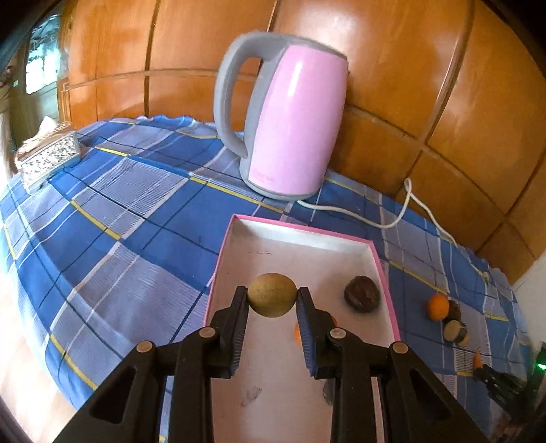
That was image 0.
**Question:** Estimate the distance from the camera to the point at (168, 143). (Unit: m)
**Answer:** 0.401 m

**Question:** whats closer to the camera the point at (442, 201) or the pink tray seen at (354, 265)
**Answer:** The pink tray seen at (354, 265)

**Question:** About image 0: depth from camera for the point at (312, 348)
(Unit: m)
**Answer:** 0.068 m

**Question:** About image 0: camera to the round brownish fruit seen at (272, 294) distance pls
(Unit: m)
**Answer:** 0.104 m

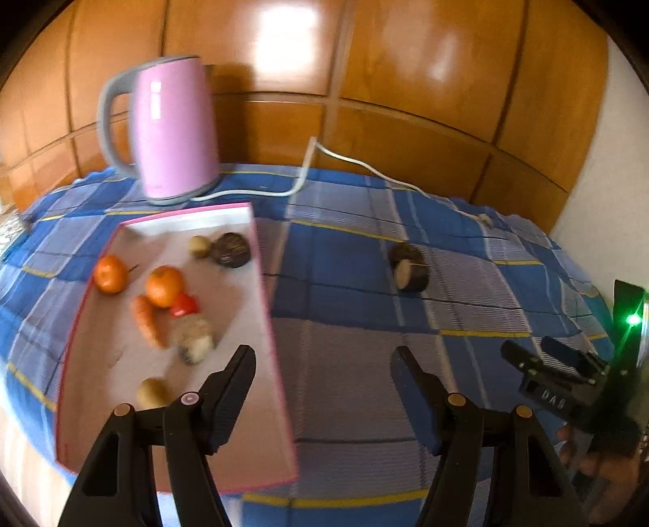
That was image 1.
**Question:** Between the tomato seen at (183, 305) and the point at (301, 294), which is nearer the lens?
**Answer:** The tomato seen at (183, 305)

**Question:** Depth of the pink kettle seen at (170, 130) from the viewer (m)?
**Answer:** 0.262 m

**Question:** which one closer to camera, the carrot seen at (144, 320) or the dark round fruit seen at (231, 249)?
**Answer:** The carrot

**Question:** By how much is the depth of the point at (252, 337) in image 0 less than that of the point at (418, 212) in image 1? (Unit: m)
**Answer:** 0.236 m

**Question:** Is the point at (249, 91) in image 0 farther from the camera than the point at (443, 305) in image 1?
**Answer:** Yep

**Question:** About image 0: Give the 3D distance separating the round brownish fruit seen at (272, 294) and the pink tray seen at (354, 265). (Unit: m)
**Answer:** 0.192 m

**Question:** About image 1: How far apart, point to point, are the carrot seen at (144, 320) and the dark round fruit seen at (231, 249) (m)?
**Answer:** 0.112 m

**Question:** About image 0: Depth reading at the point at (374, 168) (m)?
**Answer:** 0.426 m

